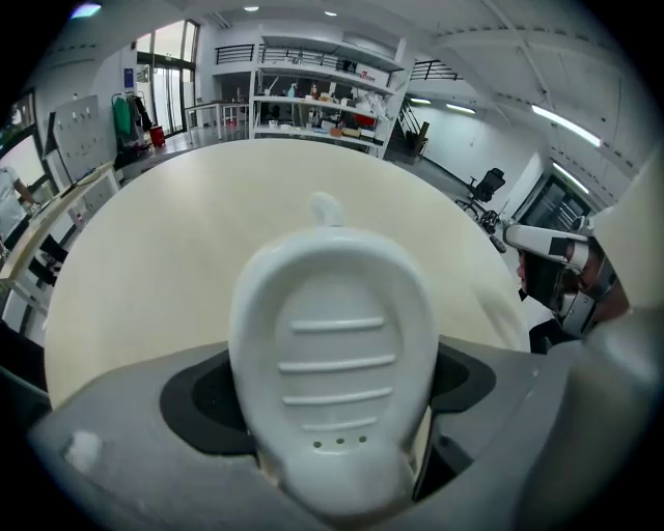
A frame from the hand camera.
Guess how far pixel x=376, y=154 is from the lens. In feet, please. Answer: 7.7 feet.
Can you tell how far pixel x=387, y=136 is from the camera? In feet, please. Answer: 6.6 feet.
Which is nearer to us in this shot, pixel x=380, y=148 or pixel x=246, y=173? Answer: Pixel x=246, y=173.
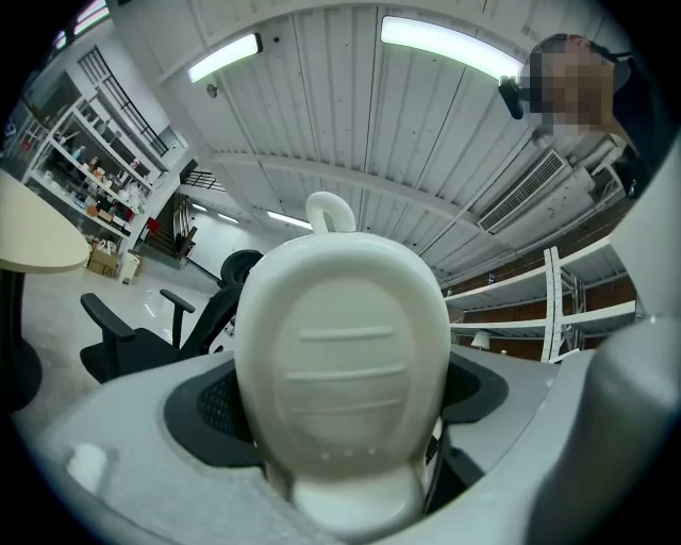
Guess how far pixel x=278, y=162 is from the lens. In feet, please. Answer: 6.9 feet.
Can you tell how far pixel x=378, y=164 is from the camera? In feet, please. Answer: 5.8 feet.
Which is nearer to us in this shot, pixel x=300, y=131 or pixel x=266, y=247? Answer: Pixel x=300, y=131.
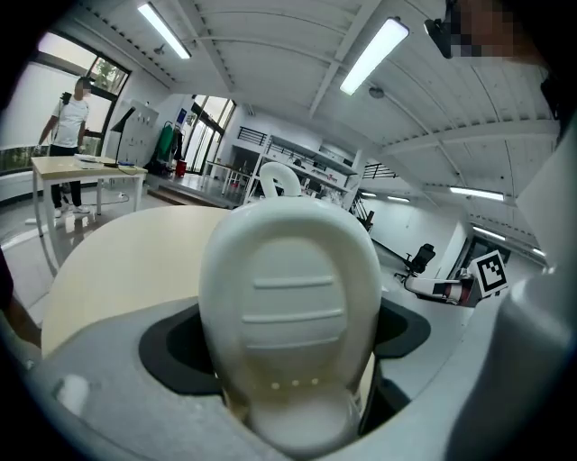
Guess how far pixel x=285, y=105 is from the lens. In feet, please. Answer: 7.5 feet.
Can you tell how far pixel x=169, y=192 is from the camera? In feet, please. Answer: 7.8 feet.
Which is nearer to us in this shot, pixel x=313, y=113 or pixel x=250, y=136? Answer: Pixel x=313, y=113.
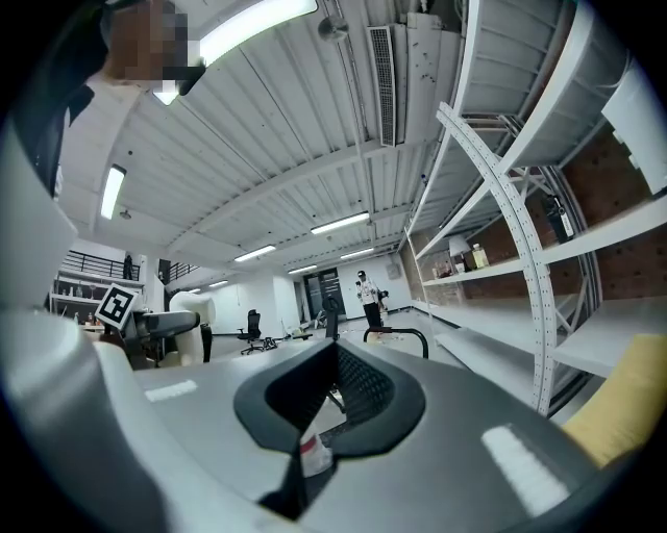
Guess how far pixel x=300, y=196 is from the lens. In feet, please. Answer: 8.3 feet.
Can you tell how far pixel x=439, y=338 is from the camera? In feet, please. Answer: 6.0 feet.
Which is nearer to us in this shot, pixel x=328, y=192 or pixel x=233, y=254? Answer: Pixel x=328, y=192.
